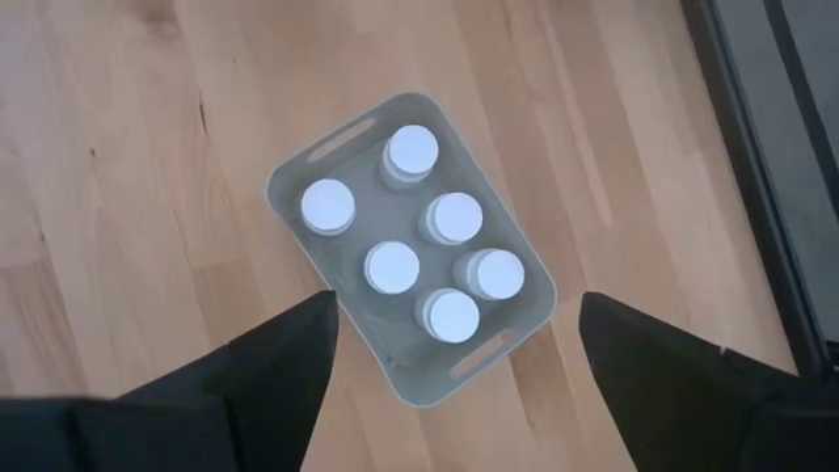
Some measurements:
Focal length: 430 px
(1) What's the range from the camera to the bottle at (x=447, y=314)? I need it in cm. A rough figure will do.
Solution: Roughly 30 centimetres from the viewpoint.
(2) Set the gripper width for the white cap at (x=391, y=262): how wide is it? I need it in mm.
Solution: About 38 millimetres.
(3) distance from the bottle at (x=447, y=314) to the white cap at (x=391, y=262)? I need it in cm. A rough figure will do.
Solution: Somewhere around 5 centimetres.
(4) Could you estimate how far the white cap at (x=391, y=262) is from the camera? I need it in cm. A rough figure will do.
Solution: Depth: 30 centimetres.
